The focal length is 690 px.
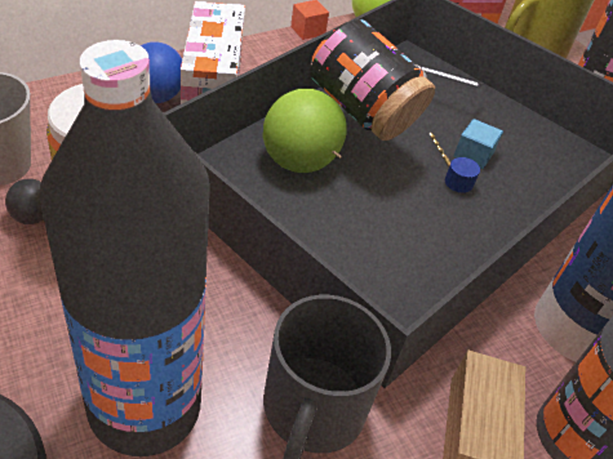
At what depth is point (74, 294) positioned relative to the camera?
35.6 centimetres

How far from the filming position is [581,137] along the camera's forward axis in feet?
2.60

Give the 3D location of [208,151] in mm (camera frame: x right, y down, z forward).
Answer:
(-102, -81, 707)

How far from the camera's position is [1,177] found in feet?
2.08

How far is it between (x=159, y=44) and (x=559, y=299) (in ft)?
1.49

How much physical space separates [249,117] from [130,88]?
0.45 meters

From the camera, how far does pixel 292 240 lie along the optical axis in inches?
21.57

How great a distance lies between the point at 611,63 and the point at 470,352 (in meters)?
0.44

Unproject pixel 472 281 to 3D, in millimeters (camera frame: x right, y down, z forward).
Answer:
(123, 39, 548)

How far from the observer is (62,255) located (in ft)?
1.10

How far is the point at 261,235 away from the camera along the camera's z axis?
0.58 m

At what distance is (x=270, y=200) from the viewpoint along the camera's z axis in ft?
2.20

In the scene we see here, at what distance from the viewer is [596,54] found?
2.668ft

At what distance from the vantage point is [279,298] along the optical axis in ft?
1.97

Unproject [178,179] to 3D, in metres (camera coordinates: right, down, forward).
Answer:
(-0.061, -0.024, 0.325)
